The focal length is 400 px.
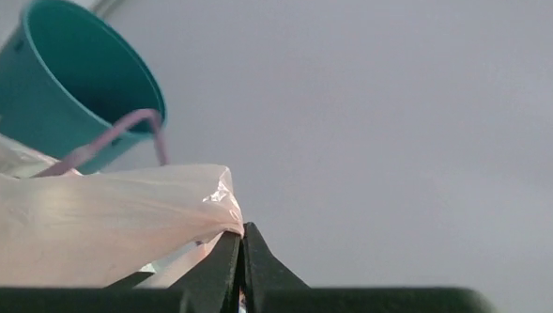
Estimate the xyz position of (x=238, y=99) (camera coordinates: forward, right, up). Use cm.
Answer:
(81.6, -7.9, 11.4)

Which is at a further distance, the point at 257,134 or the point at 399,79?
the point at 257,134

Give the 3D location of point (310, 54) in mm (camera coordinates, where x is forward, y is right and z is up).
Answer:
(770, 61, 189)

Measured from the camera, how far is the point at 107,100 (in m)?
0.69

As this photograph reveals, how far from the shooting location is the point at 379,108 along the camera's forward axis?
2.443 feet

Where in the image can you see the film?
(37, 226)

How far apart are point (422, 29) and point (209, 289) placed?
724mm

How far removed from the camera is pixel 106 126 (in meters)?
0.50

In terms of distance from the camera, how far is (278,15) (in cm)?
78.0

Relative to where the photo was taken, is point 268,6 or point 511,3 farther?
point 268,6

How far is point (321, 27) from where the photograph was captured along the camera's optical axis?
0.76 metres

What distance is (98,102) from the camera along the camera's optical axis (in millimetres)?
687

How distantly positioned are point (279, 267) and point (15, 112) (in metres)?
0.52

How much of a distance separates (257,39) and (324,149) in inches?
9.82

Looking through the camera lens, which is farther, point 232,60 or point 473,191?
point 232,60

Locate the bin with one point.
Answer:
(65, 86)

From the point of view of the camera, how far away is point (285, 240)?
81.4 cm

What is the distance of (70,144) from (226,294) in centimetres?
51.0

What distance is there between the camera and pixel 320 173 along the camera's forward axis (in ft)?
2.57
